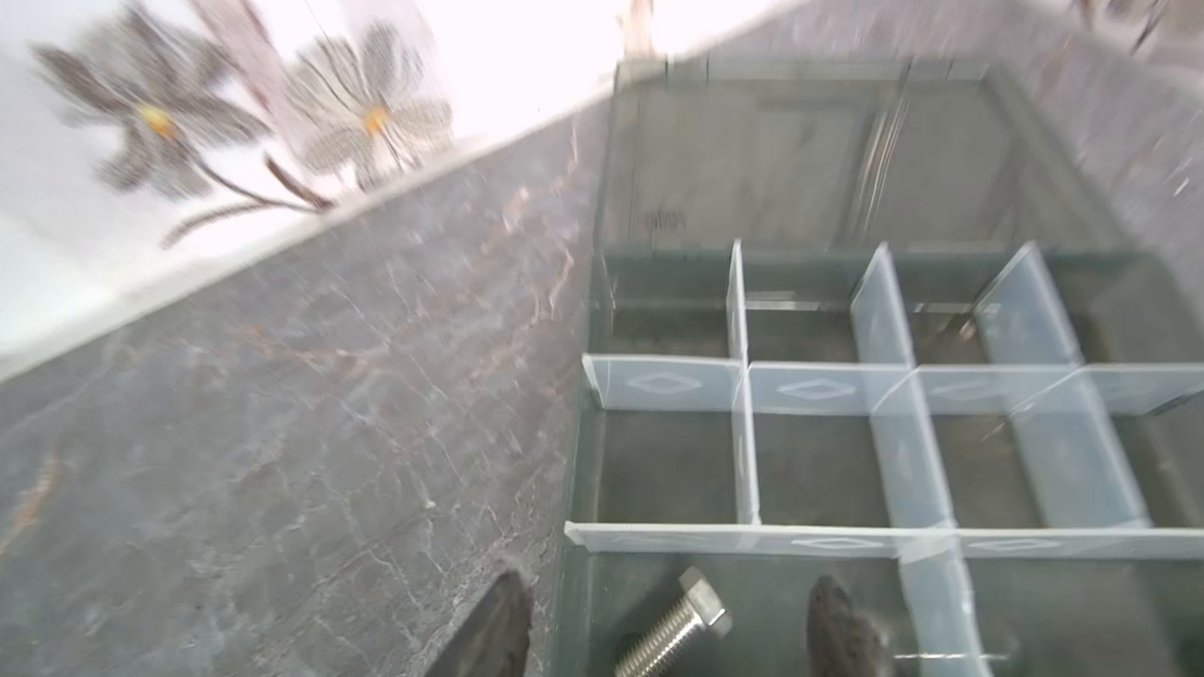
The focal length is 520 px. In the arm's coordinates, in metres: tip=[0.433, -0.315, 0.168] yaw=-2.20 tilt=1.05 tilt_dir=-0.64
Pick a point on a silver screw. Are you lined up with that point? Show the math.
Silver screw: pixel (698, 611)
Where the gripper would land if it went straight down: (660, 630)
Gap right in the image ≈ 0.015 m
Gap up in the image ≈ 0.006 m
Image right, in the arm's axes = (cos(yaw), sin(yaw)) = (cos(-2.20), sin(-2.20)) = (-0.589, -0.808)
Image up, in the arm's axes = (-sin(yaw), cos(yaw)) = (0.808, -0.589)
Move = gap right × image right + gap up × image up = 0.015 × (-0.589, -0.808) + 0.006 × (0.808, -0.589) = (-0.004, -0.016) m
Target = tip + move = (0.433, -0.315) + (-0.004, -0.016) = (0.429, -0.331) m
Length of the move = √((-0.004)² + (-0.016)²) = 0.016 m
Lined up (within 0.02 m)? 0.016 < 0.02, so yes
